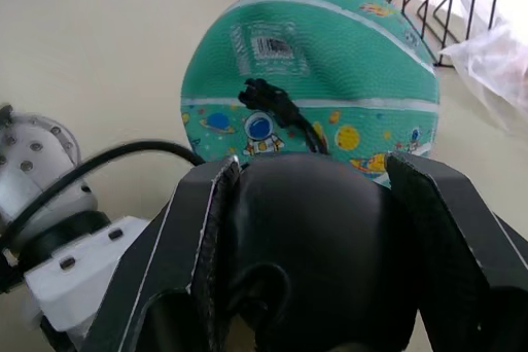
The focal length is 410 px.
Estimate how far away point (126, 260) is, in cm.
6.3
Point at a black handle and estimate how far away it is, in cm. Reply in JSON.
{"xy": [303, 258], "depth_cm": 6.6}
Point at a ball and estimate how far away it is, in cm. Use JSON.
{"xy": [345, 53], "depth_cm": 21.1}
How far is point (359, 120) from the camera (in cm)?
21.6
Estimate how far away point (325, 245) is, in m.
0.07
